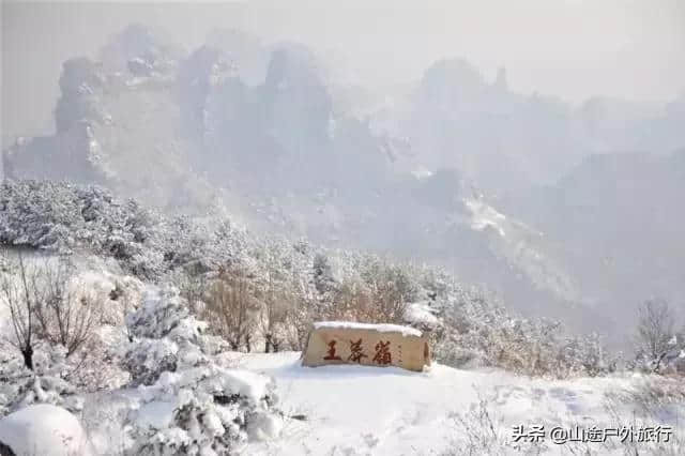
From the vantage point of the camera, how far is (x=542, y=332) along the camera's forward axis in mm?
51469

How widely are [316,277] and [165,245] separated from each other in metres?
8.99

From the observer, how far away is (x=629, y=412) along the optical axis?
21.8ft

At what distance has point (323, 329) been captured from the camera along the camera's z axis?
34.6 feet

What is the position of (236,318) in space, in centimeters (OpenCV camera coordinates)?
(-305, 259, 1511)

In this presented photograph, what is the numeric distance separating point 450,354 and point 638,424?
11.8 meters

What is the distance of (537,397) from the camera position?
791 centimetres

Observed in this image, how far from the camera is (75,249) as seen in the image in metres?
20.0

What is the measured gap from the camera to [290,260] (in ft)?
118

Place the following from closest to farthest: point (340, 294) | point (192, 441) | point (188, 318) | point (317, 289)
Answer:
point (192, 441) → point (188, 318) → point (340, 294) → point (317, 289)

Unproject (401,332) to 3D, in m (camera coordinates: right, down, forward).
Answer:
(1.15, 2.02, 10.24)

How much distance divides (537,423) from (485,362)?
980 cm

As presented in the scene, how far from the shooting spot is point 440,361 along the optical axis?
1658 cm

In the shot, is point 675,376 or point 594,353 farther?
point 594,353

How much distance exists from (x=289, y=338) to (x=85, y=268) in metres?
8.20

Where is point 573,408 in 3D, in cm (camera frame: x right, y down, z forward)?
(319, 249, 730)

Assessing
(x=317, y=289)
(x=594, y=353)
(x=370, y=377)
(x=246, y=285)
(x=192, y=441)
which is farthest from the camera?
(x=594, y=353)

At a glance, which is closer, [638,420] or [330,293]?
[638,420]

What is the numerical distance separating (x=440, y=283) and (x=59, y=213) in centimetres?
2917

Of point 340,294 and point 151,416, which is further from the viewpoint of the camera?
point 340,294

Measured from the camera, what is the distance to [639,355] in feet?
84.2

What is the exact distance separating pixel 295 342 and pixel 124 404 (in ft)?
34.1

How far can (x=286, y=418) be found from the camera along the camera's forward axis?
6938 millimetres
